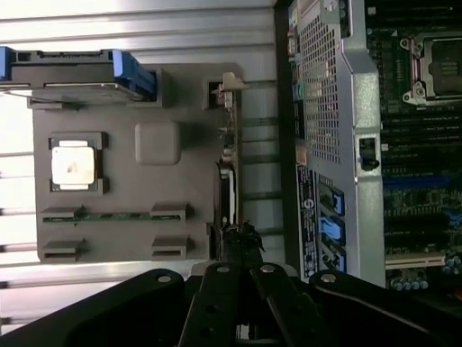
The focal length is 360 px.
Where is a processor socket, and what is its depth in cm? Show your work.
Pixel: (450, 62)
Endpoints: (447, 33), (451, 103)
Apparent size = sqrt((451 - 447)**2 + (103 - 33)**2) = 70 px
Real size ~ 7.3 cm
Distance from the camera = focal length * real size / apparent size = 360 * 7.3 / 70 = 37.5 cm
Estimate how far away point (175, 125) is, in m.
0.235
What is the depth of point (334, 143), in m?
0.250
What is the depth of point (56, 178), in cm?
35.5
